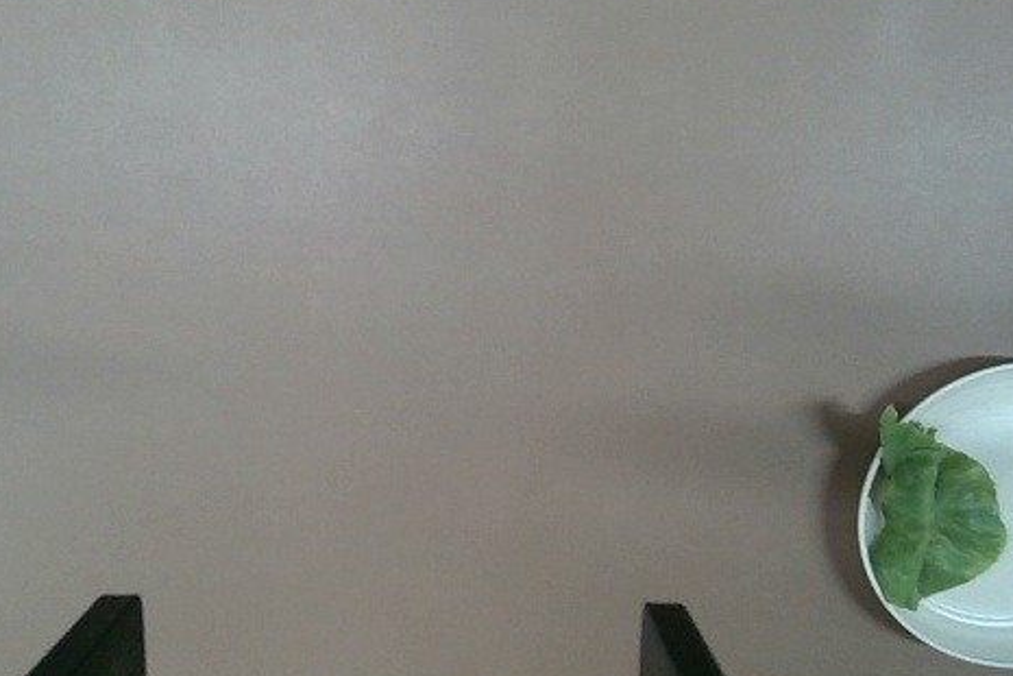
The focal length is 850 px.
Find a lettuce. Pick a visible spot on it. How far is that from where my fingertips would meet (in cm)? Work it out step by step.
Where the fingertips would meet: pixel (394, 645), depth ≈ 16.4 cm
Lettuce: pixel (935, 520), depth ≈ 53.1 cm
Ahead = object depth - fingertip depth = 53.1 - 16.4 = 36.7 cm
Right of the fingertips ≈ 32.0 cm
Down from the fingertips ≈ 6.1 cm
Straight-line distance = sqrt(ahead^2 + right^2 + down^2) = sqrt(36.7^2 + 32.0^2 + 6.1^2) = 49.1 cm
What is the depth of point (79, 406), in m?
0.597
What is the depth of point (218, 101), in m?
0.554
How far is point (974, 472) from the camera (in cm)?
51.8
